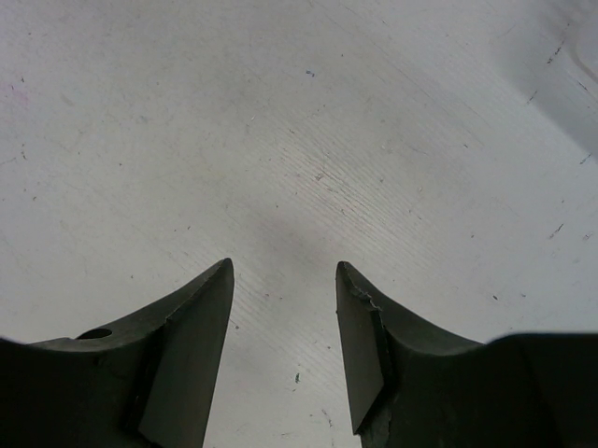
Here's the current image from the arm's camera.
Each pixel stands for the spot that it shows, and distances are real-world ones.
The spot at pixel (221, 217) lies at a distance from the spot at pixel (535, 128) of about 24.8 centimetres.
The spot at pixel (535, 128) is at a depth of 27.4 centimetres.
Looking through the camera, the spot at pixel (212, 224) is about 27.9 centimetres away.
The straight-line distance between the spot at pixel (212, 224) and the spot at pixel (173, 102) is 9.7 centimetres.
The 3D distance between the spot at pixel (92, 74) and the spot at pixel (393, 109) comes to 22.8 centimetres.
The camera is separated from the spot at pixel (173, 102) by 27.4 centimetres.
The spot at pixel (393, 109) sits 27.4 centimetres from the camera.
